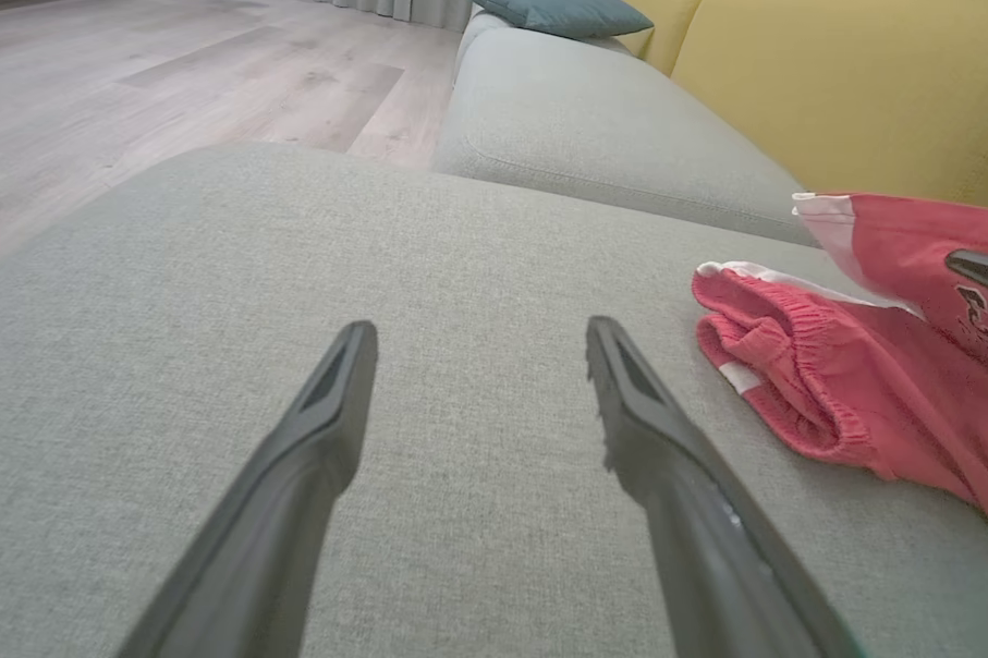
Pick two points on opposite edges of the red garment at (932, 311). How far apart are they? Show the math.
Actual size ≈ 12.1 cm
Opposite edges: (870, 469), (974, 207)
Apparent size = √((974 − 870)² + (469 − 207)²) = 282 px
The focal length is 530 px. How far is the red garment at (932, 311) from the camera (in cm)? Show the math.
Distance from the camera = focal length × actual size ÷ apparent size = 530 × 12.1 ÷ 282 = 22.7 cm
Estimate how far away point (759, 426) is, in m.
0.269
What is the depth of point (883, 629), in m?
0.199
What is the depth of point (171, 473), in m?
0.197
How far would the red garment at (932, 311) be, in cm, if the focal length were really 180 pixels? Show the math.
Distance from the camera = focal length × actual size ÷ apparent size = 180 × 12.1 ÷ 282 = 7.7 cm
